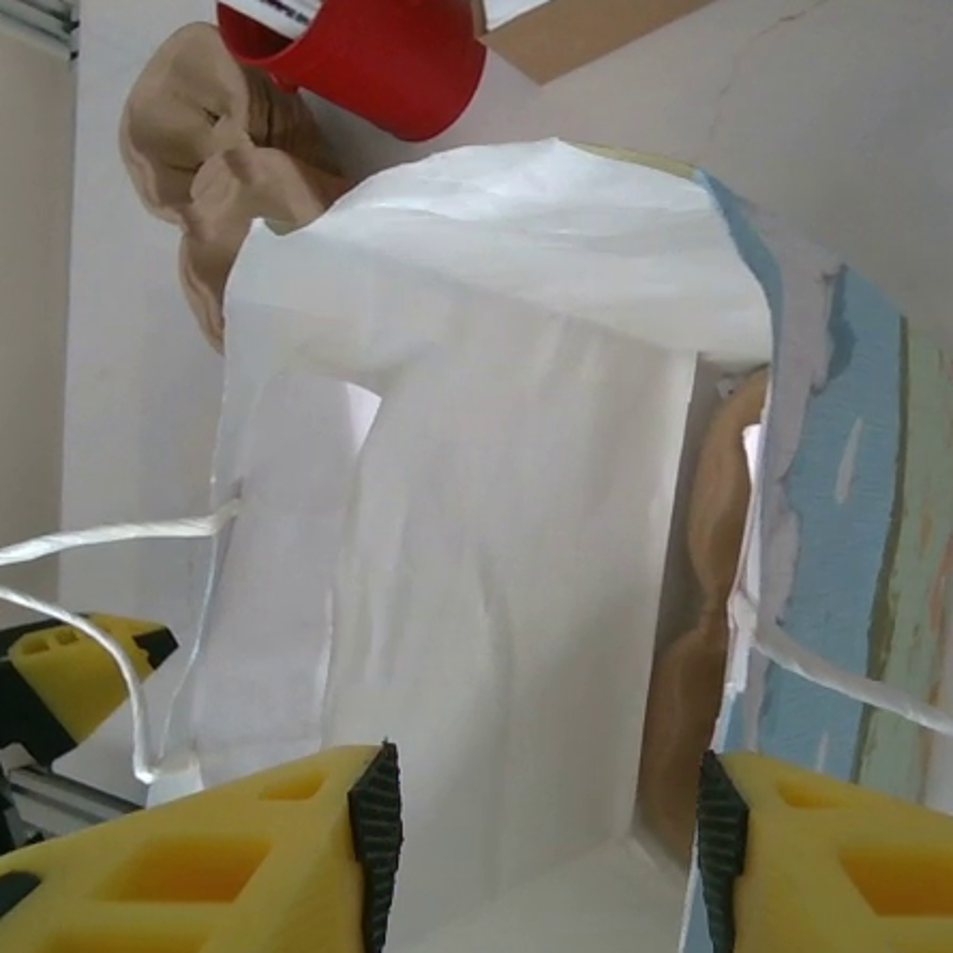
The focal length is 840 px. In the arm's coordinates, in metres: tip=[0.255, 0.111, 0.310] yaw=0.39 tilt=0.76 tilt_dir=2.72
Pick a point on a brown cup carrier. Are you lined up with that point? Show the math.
Brown cup carrier: at (690, 709)
Going straight down, the gripper lands at: (842, 652)
Gap right in the image ≈ -0.097 m
Gap up in the image ≈ -0.048 m
Image right, in the arm's axes = (cos(yaw), sin(yaw)) = (cos(0.39), sin(0.39)) = (0.925, 0.380)
Image up, in the arm's axes = (-sin(yaw), cos(yaw)) = (-0.380, 0.925)
Move = gap right × image right + gap up × image up = -0.097 × (0.925, 0.380) + (-0.048) × (-0.380, 0.925) = (-0.071, -0.081) m
Goal = tip + move = (0.255, 0.111) + (-0.071, -0.081) = (0.184, 0.030) m
Length of the move = √((-0.071)² + (-0.081)²) = 0.108 m
Lined up (within 0.02 m)? 0.108 ≥ 0.02, so no
